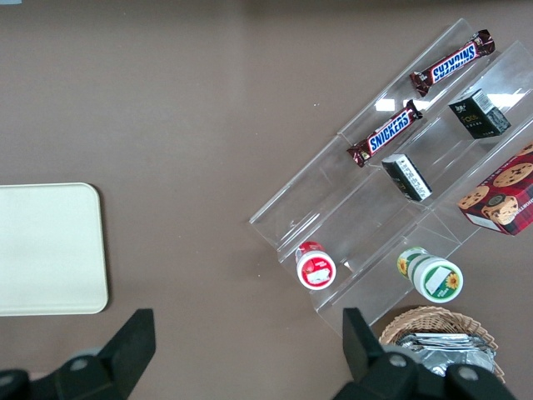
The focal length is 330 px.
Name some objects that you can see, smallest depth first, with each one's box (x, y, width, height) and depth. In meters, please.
white green lidded bottle: [397, 248, 67, 55]; 0.380 m
small black box: [382, 154, 49, 48]; 0.453 m
chocolate bar: [347, 100, 75, 68]; 0.526 m
clear plastic organizer tray: [251, 20, 282, 313]; 0.615 m
wicker basket: [379, 307, 126, 76]; 0.624 m

